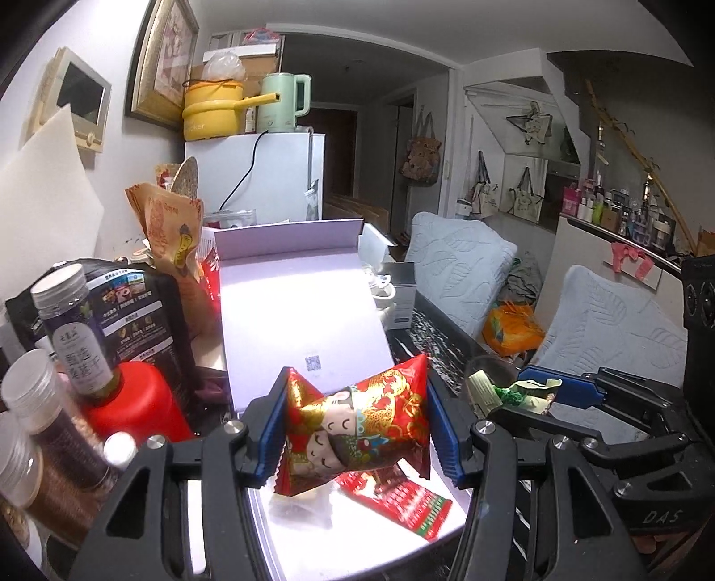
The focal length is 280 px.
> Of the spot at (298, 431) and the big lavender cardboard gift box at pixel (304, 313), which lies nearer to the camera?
That's the spot at (298, 431).
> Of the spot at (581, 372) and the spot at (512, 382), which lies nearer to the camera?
That's the spot at (512, 382).
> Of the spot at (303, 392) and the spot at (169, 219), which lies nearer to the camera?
That's the spot at (303, 392).
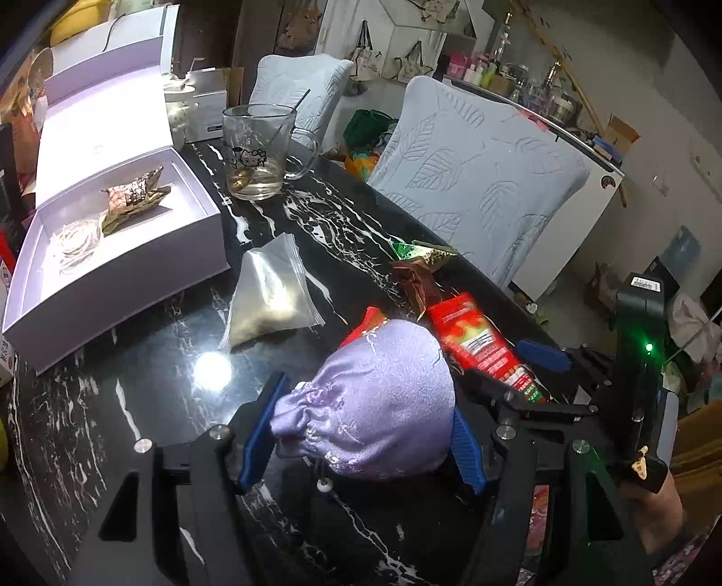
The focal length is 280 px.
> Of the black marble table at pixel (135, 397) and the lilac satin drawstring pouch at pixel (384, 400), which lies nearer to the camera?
That's the lilac satin drawstring pouch.
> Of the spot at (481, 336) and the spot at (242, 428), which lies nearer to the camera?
That's the spot at (242, 428).
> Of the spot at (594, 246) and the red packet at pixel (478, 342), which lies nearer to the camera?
That's the red packet at pixel (478, 342).
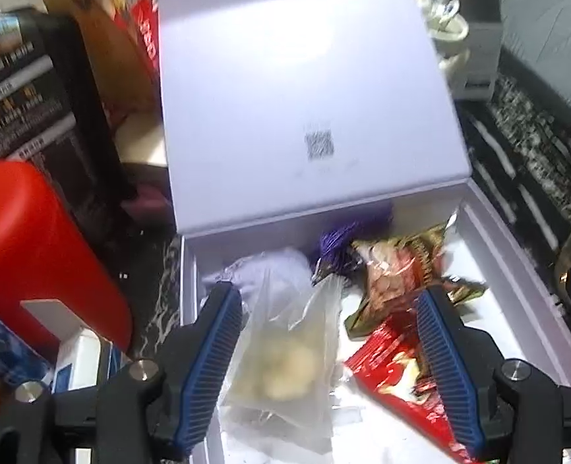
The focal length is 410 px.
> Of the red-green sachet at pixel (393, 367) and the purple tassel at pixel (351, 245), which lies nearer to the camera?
That's the red-green sachet.
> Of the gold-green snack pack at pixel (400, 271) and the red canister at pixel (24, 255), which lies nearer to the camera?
That's the red canister.
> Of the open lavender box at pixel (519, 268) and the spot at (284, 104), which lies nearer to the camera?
That's the open lavender box at pixel (519, 268).
